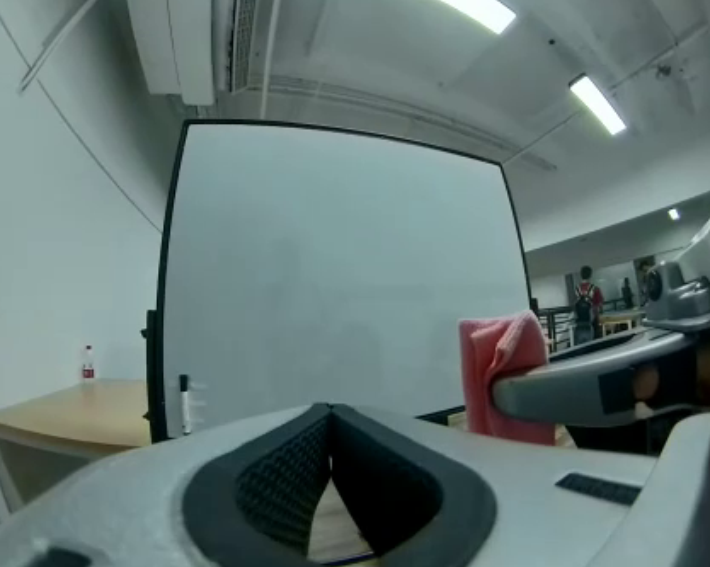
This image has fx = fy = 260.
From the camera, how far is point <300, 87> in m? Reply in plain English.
Estimated at 2.07 meters.
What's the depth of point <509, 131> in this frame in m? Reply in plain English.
Around 2.85 meters.
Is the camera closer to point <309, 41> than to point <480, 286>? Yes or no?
No.
